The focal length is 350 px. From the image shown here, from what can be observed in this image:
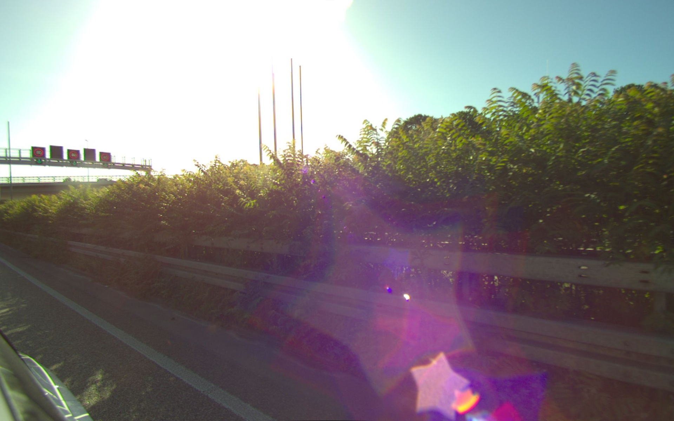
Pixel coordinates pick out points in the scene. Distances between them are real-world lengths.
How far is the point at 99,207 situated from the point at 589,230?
37.3 ft

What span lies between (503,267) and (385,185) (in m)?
1.51

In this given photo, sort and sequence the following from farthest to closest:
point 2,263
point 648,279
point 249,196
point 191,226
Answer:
1. point 2,263
2. point 191,226
3. point 249,196
4. point 648,279

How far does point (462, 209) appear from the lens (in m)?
3.23

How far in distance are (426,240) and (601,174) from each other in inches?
53.0

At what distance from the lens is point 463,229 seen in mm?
3173

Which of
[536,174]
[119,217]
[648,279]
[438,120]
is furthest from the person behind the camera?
[119,217]

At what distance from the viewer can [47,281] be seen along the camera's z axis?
8376 millimetres

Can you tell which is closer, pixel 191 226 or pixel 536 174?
pixel 536 174

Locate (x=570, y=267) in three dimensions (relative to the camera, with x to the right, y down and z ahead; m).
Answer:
(1.70, 0.40, 2.50)

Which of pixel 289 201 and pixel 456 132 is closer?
pixel 456 132

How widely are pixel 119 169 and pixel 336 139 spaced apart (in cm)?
5508

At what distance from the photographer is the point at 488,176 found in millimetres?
2977

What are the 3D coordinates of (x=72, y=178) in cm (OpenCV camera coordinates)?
(-4796, -565, 6474)

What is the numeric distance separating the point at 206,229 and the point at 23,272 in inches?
310

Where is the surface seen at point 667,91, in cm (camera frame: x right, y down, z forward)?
(292, -100, 305)

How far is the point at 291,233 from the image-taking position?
15.1 ft

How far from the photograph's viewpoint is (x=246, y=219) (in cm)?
520

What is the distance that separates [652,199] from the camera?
2.32m

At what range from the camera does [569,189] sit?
2.76 m

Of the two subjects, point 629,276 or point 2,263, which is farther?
point 2,263

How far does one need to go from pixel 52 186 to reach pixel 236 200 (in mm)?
76107

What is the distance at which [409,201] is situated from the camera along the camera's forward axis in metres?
3.55
